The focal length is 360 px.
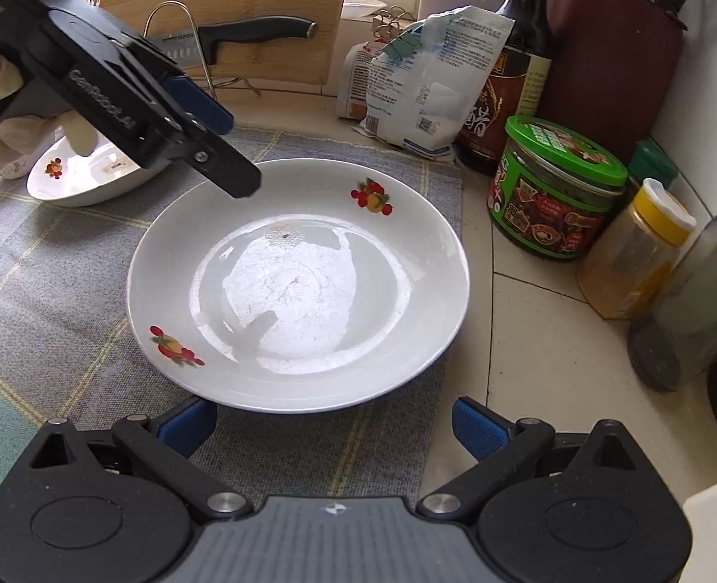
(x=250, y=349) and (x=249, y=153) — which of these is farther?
(x=249, y=153)

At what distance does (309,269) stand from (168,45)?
0.328m

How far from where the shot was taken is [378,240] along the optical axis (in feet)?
0.700

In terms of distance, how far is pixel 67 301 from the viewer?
7.20 inches

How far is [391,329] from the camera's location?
169 mm

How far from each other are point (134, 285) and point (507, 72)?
0.983ft

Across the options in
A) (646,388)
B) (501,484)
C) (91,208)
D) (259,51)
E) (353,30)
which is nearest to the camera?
(501,484)

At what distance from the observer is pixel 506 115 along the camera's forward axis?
0.880ft

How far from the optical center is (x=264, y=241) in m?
0.213

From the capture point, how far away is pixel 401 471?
0.146 metres

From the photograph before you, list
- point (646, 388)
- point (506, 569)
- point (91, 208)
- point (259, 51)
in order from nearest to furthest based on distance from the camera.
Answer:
point (506, 569) → point (646, 388) → point (91, 208) → point (259, 51)

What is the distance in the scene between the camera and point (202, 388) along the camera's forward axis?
118 millimetres

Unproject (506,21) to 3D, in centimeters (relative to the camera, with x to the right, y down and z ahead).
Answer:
(11.8, -21.0, 20.9)

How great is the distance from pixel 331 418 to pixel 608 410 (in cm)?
16.5

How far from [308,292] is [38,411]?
0.171m

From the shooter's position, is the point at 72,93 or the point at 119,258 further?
the point at 119,258

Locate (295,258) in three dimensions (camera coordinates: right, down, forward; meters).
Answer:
(-0.035, -0.019, 0.204)

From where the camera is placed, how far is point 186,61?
30.4 cm

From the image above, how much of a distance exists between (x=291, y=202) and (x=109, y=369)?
0.498 feet

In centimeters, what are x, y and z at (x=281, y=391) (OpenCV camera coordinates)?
(-3.0, 3.9, 13.7)

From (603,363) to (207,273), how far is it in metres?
0.248

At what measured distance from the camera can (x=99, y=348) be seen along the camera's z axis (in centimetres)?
16.7

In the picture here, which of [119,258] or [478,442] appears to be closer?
[478,442]
